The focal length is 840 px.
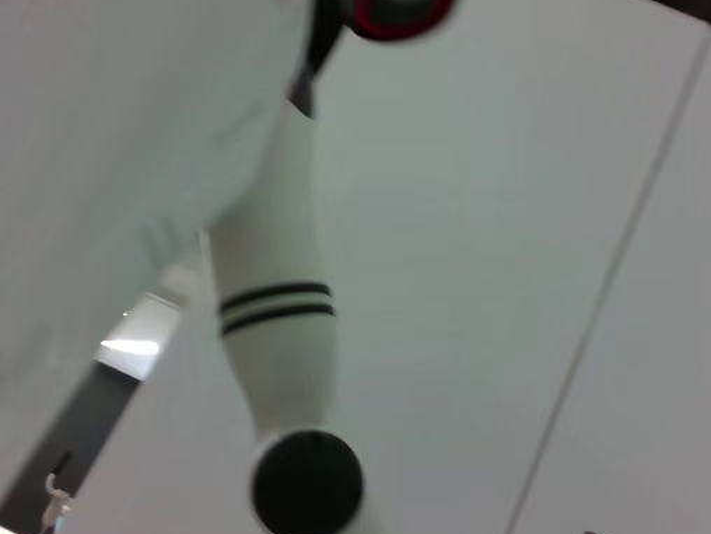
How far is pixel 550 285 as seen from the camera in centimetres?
80.6

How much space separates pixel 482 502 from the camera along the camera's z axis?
2.431 ft

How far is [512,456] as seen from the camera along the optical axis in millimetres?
754

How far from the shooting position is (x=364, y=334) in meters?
0.781

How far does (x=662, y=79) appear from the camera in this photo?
871 mm

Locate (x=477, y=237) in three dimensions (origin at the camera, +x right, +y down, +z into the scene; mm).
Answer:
(118, -28, 816)

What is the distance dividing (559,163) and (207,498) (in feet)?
1.511

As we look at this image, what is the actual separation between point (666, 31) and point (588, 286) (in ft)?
0.956

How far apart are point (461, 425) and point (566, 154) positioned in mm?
291

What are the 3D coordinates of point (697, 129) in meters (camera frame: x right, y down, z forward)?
(0.345, -0.138, 0.861)

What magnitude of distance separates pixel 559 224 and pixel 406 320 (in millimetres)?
179

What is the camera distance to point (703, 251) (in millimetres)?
826

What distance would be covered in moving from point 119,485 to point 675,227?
0.571m

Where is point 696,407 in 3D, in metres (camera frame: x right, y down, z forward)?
(0.313, 0.129, 0.777)

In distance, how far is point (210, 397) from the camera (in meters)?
0.758

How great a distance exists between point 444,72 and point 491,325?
265 mm

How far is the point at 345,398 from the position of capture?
762 mm

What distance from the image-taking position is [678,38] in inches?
34.84
